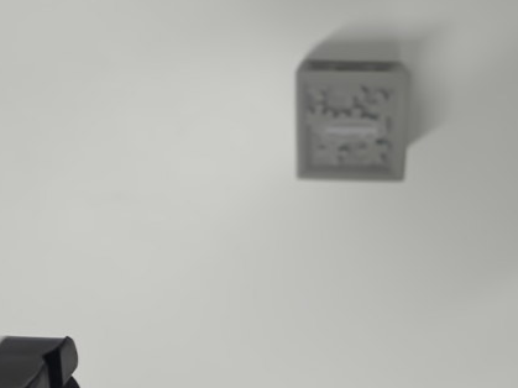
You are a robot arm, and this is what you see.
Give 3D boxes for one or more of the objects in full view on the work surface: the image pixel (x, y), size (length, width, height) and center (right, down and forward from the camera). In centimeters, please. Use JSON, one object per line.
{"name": "gray cube", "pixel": [351, 116], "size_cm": [5.5, 5.2, 5.3], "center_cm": [4.9, -4.2, 32.6]}

